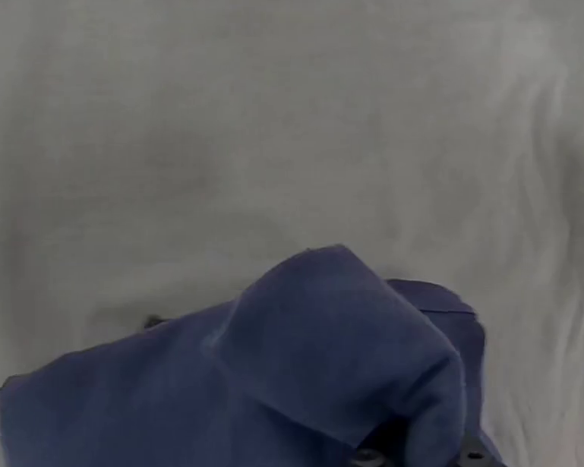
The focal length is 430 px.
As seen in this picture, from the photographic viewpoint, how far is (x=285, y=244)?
0.743 ft

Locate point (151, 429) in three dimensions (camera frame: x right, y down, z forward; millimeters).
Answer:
(-59, 73, 155)

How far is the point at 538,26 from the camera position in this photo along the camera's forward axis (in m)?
0.364

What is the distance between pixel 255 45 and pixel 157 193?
11.6cm

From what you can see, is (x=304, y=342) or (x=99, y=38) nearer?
(x=304, y=342)

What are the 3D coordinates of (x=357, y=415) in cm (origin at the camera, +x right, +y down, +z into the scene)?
(1.6, 5.0, 11.0)

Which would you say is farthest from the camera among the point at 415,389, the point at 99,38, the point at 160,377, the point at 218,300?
the point at 99,38

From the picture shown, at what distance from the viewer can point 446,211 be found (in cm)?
26.1

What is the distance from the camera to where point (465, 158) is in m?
0.280

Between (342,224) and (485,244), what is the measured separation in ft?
0.334

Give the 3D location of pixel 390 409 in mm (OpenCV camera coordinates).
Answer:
(24, 47, 106)

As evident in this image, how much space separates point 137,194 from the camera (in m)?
0.214

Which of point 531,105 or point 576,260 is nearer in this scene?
point 576,260

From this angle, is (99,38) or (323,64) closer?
(99,38)

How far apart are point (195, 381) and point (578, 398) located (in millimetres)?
259

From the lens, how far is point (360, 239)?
23.9cm

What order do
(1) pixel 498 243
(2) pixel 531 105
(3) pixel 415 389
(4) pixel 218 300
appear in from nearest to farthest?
(3) pixel 415 389, (4) pixel 218 300, (1) pixel 498 243, (2) pixel 531 105

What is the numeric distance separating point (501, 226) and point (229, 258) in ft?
0.601

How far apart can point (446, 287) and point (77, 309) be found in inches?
7.88

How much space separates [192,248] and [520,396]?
0.214 metres

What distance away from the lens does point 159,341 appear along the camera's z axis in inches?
6.60

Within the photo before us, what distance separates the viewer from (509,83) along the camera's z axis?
0.320m

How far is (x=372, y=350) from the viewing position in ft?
0.356
